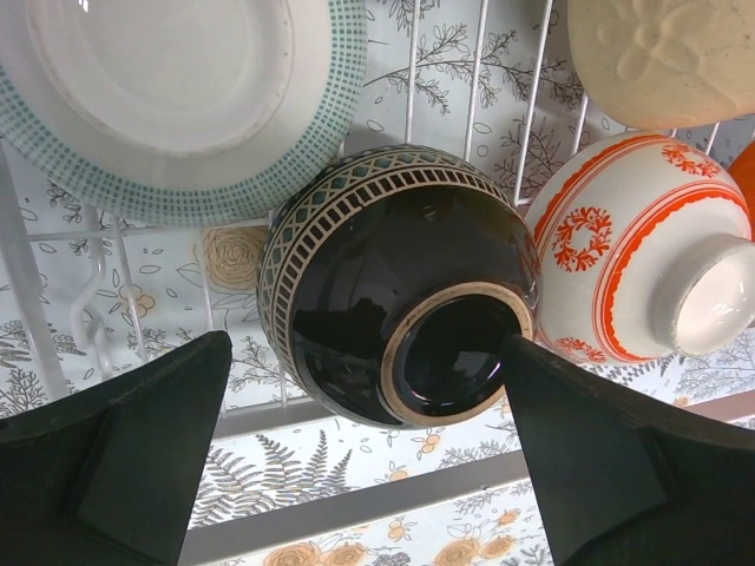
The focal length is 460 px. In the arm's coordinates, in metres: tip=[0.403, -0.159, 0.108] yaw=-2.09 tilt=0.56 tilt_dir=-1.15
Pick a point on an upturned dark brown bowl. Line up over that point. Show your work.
Upturned dark brown bowl: pixel (389, 277)
Going straight down, the gripper lands at: (364, 343)
Error right in the picture ≈ 0.004 m
Error up in the picture ≈ 0.027 m
Picture right, in the arm's axes = (cos(yaw), sin(yaw)) = (cos(-2.09), sin(-2.09)) = (-0.496, -0.868)
Picture up, in the arm's axes = (-sin(yaw), cos(yaw)) = (0.868, -0.496)
Move = error right × picture right + error up × picture up = 0.004 × (-0.496, -0.868) + 0.027 × (0.868, -0.496) = (0.021, -0.017) m
Goal = tip + move = (0.403, -0.159) + (0.021, -0.017) = (0.424, -0.176) m
Length of the move = √(0.021² + (-0.017)²) = 0.027 m
Lined up before moving (within 0.02 m)? 0.027 ≥ 0.02, so no
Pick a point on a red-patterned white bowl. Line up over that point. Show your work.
Red-patterned white bowl: pixel (619, 252)
Going straight down, the gripper lands at: (364, 343)
Error right in the picture ≈ 0.104 m
Error up in the picture ≈ 0.018 m
Picture right, in the arm's axes = (cos(yaw), sin(yaw)) = (cos(-2.09), sin(-2.09)) = (-0.496, -0.868)
Picture up, in the arm's axes = (-sin(yaw), cos(yaw)) = (0.868, -0.496)
Move = error right × picture right + error up × picture up = 0.104 × (-0.496, -0.868) + 0.018 × (0.868, -0.496) = (-0.036, -0.099) m
Goal = tip + move = (0.403, -0.159) + (-0.036, -0.099) = (0.367, -0.258) m
Length of the move = √((-0.036)² + (-0.099)²) = 0.105 m
Lined up before moving (within 0.02 m)? 0.105 ≥ 0.02, so no
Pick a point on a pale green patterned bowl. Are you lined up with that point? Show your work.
Pale green patterned bowl: pixel (178, 96)
Going straight down, the gripper lands at: (364, 343)
Error right in the picture ≈ -0.044 m
Error up in the picture ≈ 0.075 m
Picture right, in the arm's axes = (cos(yaw), sin(yaw)) = (cos(-2.09), sin(-2.09)) = (-0.496, -0.868)
Picture up, in the arm's axes = (-sin(yaw), cos(yaw)) = (0.868, -0.496)
Move = error right × picture right + error up × picture up = -0.044 × (-0.496, -0.868) + 0.075 × (0.868, -0.496) = (0.087, 0.001) m
Goal = tip + move = (0.403, -0.159) + (0.087, 0.001) = (0.490, -0.158) m
Length of the move = √(0.087² + 0.001²) = 0.087 m
Lined up (within 0.02 m)? 0.087 ≥ 0.02, so no
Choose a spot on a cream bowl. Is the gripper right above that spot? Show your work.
Cream bowl: pixel (661, 53)
Going straight down, the gripper lands at: (364, 343)
Error right in the picture ≈ 0.109 m
Error up in the picture ≈ 0.086 m
Picture right, in the arm's axes = (cos(yaw), sin(yaw)) = (cos(-2.09), sin(-2.09)) = (-0.496, -0.868)
Picture up, in the arm's axes = (-sin(yaw), cos(yaw)) = (0.868, -0.496)
Move = error right × picture right + error up × picture up = 0.109 × (-0.496, -0.868) + 0.086 × (0.868, -0.496) = (0.021, -0.137) m
Goal = tip + move = (0.403, -0.159) + (0.021, -0.137) = (0.424, -0.296) m
Length of the move = √(0.021² + (-0.137)²) = 0.139 m
Lined up (within 0.02 m)? 0.139 ≥ 0.02, so no
